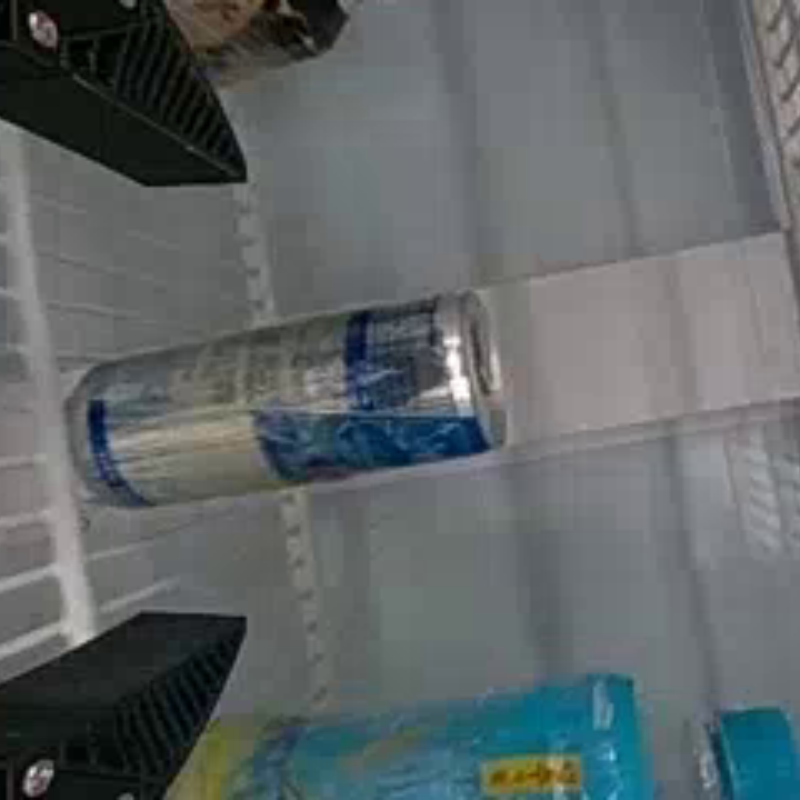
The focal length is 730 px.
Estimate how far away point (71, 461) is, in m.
0.226
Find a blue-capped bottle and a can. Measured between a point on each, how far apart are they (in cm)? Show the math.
Blue-capped bottle: pixel (461, 745), depth ≈ 21.8 cm
Can: pixel (368, 398), depth ≈ 21.3 cm
Gap across the image ≈ 10.8 cm
Depth gap = 21.8 - 21.3 = 0.5 cm
Distance = sqrt(gap across the image^2 + depth gap^2) = sqrt(10.8^2 + 0.5^2) = 10.8 cm
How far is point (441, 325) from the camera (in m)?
0.213
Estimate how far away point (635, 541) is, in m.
0.387
